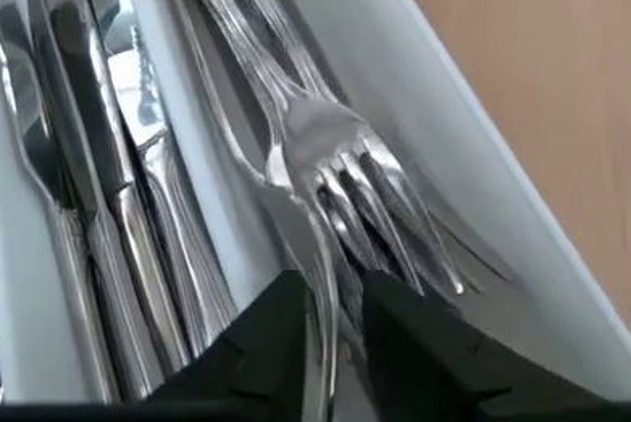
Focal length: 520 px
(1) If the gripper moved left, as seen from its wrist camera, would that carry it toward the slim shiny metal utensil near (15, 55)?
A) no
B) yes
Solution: B
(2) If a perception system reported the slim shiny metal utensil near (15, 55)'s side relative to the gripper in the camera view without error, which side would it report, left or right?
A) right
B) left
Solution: B
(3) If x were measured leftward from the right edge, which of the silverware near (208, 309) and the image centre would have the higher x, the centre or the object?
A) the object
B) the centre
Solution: A
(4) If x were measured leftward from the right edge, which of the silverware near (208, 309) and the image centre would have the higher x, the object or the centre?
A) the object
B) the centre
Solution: A
